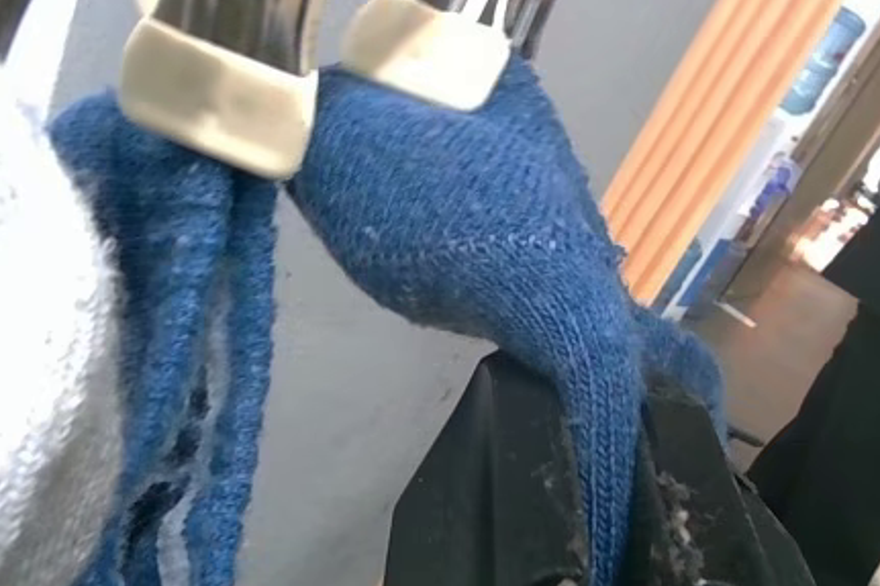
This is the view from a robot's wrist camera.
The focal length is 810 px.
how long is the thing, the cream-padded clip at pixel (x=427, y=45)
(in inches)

0.7 inches

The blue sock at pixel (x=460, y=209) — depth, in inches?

3.2 inches

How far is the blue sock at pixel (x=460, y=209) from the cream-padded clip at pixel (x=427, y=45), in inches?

0.9 inches

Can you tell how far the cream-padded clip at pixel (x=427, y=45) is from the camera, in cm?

9.0 centimeters

